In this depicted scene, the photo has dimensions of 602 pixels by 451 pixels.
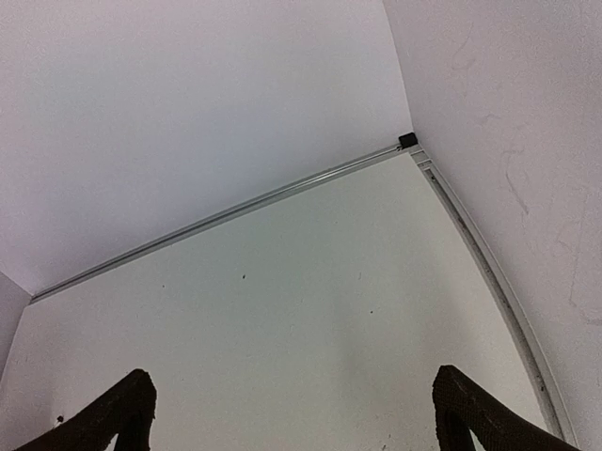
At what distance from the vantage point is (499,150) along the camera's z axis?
269mm

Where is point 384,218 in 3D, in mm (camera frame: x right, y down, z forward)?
(126, -11, 441)

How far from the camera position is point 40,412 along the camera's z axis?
43.8 cm

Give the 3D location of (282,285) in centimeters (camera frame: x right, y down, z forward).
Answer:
(-1.5, 8.0, 43.5)

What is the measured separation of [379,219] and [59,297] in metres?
0.777

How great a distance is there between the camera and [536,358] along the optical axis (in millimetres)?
246

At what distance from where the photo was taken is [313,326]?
0.375m

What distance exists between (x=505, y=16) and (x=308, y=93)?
0.356 metres

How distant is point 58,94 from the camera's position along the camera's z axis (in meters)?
0.418

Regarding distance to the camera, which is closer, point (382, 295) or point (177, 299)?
point (382, 295)

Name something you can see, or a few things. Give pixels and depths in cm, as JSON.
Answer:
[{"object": "small black corner block", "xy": [407, 140], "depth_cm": 55.7}]

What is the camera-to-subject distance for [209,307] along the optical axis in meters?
0.459

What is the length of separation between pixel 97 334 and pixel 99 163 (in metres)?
0.327

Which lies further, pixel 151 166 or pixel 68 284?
pixel 68 284

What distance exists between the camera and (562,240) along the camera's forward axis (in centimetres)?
20.0

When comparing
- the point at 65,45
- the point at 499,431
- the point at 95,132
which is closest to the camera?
the point at 499,431

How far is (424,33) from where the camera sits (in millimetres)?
320

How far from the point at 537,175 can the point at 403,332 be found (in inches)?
8.27
